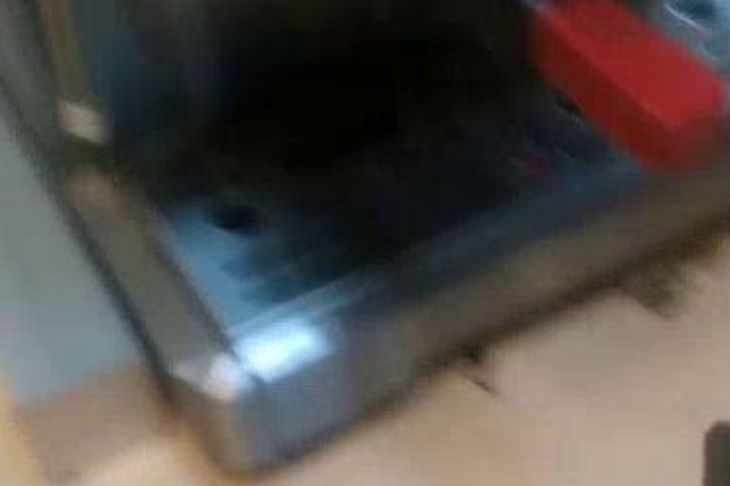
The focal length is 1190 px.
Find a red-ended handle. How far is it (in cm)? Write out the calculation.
Pixel: (656, 101)
Edges: (535, 5), (717, 146)
Span in pixels = √((717 - 535)² + (146 - 5)²) = 230 px
Physical span ≈ 5.5 cm
Distance = focal length · physical span / span in pixels = 1190 · 5.5 / 230 = 28.5 cm
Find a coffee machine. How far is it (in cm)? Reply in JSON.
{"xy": [390, 61], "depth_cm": 50.6}
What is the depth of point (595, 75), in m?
0.28
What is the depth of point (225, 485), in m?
0.44
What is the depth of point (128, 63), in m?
0.47
